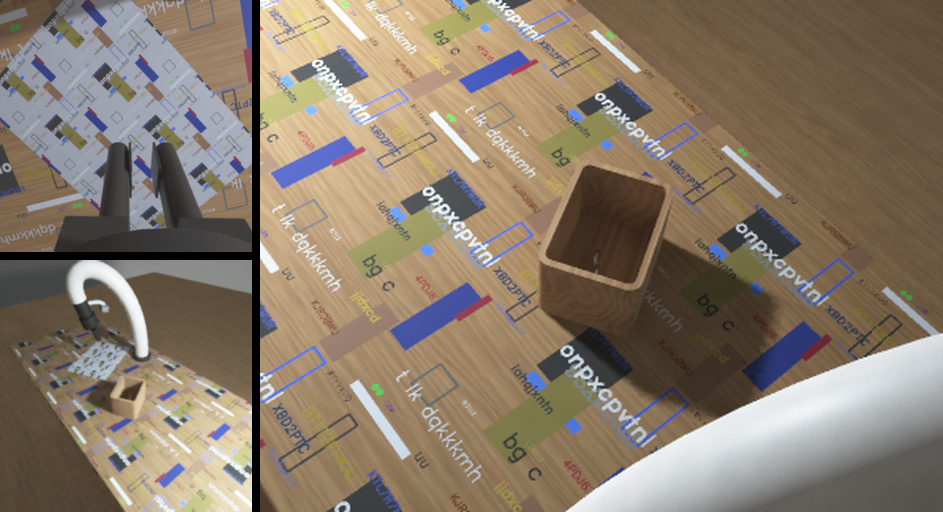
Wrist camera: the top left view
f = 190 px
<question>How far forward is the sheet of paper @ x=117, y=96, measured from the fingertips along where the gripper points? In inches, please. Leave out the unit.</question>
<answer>4.6</answer>
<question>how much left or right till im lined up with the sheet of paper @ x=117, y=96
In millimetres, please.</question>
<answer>20 left</answer>
